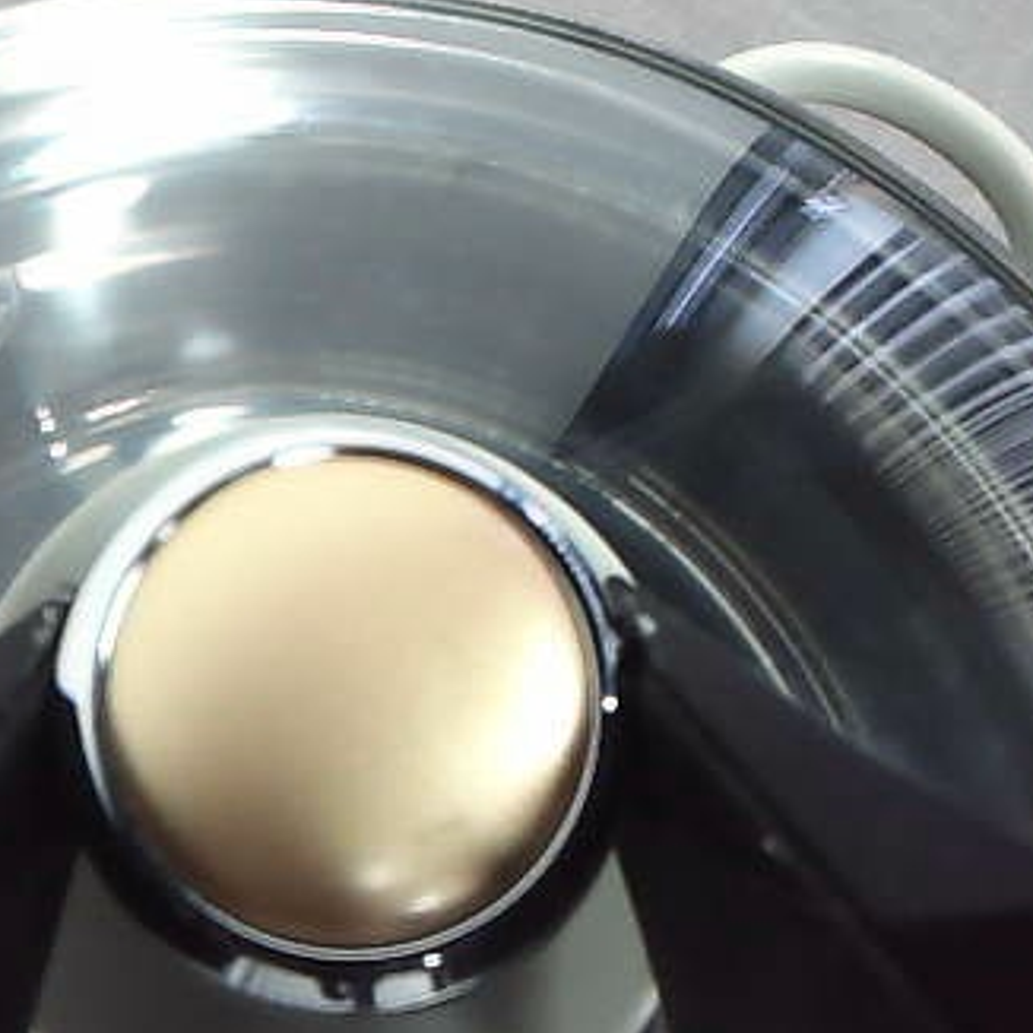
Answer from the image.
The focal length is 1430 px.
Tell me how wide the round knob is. Around 35 millimetres
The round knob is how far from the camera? Around 103 millimetres
